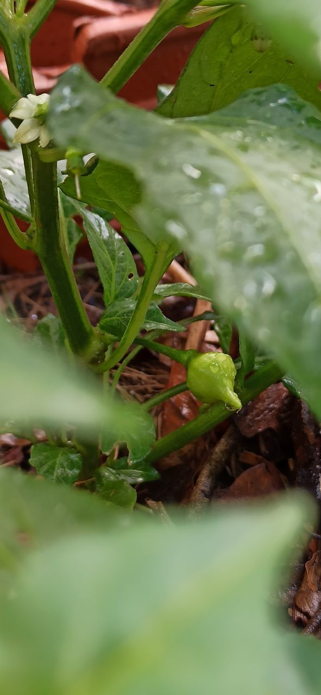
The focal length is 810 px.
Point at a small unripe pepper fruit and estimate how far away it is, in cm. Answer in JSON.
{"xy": [213, 379], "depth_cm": 33.1}
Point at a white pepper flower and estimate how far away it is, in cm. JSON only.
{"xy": [32, 119], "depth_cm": 28.2}
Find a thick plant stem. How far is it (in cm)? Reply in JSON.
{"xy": [57, 258], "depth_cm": 32.2}
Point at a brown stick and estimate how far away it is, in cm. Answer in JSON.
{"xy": [213, 469], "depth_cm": 40.5}
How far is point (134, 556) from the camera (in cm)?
18.2
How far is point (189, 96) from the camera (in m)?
0.30
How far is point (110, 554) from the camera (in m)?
0.18
